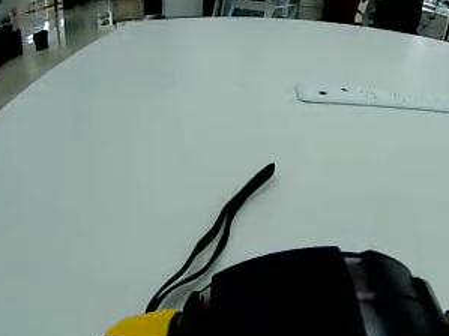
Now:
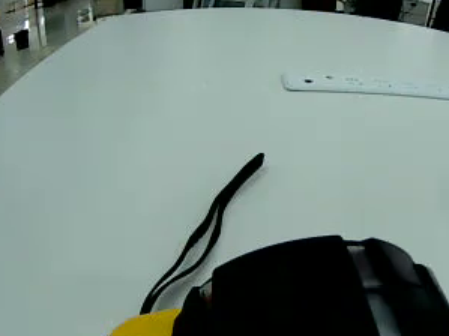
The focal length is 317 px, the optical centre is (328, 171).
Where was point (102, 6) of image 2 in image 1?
[122, 11]
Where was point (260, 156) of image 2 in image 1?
[271, 166]
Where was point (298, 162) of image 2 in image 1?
[309, 174]
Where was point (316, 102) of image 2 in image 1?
[330, 114]
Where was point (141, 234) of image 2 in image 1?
[149, 238]
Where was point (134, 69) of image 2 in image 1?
[150, 75]
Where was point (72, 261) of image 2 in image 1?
[79, 261]
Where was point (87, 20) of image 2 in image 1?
[107, 23]
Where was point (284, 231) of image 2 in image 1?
[292, 242]
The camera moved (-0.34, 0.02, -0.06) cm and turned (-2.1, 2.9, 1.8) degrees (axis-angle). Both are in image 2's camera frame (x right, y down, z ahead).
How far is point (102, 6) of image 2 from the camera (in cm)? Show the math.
Match in image 1: (122, 11)
Lens distortion: too large to triangulate
Estimated depth ≈ 370.3 cm
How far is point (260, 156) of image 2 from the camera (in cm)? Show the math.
Match in image 1: (271, 166)
Lens distortion: small
Without the rotation = (271, 166) rotated by (2.1, -2.9, -1.8) degrees = (254, 156)
Disparity in x = 254 - 260 = -6 px, too small to triangulate
Estimated depth ≈ 22.2 cm
